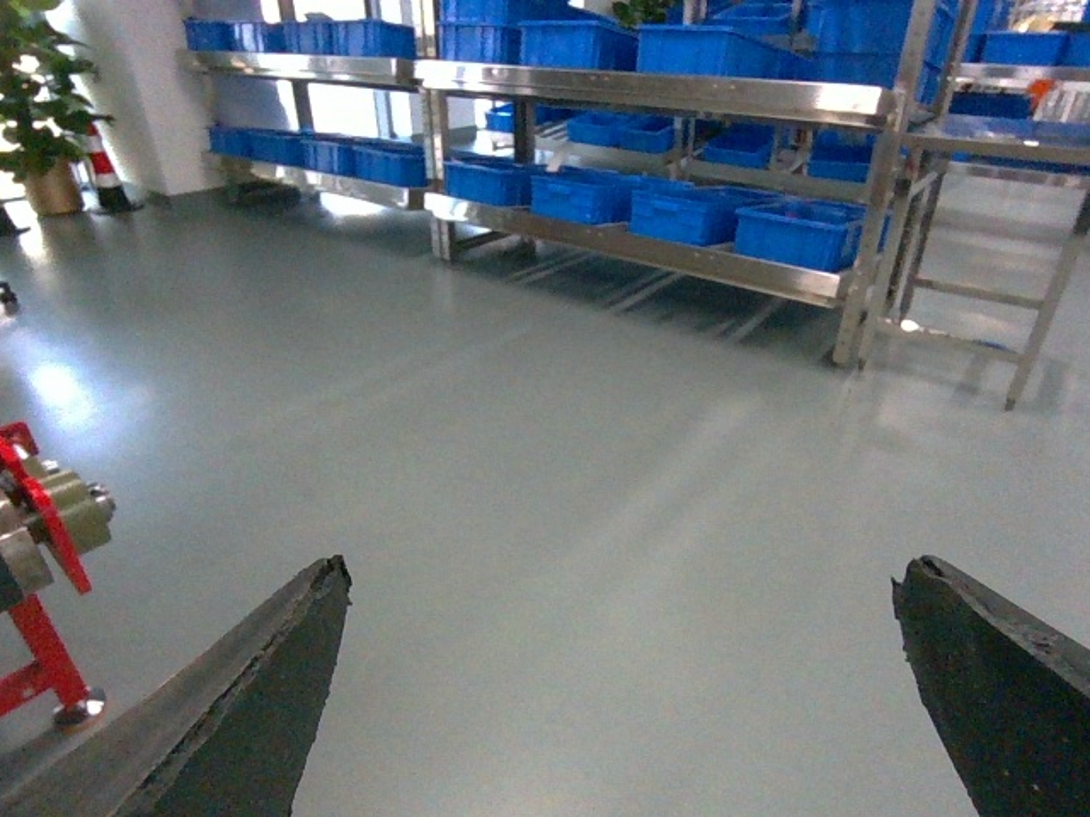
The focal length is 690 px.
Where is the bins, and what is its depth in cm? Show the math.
Pixel: (809, 234)
Endpoints: (736, 224), (859, 241)
Size in pixels = √((859 - 736)² + (241 - 224)²) = 124 px
Real size ≈ 40.9 cm
Distance = focal length × real size / size in pixels = 690 × 40.9 / 124 = 227.6 cm
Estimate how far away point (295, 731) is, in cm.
8.4
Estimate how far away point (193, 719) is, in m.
0.067
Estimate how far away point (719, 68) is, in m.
2.155
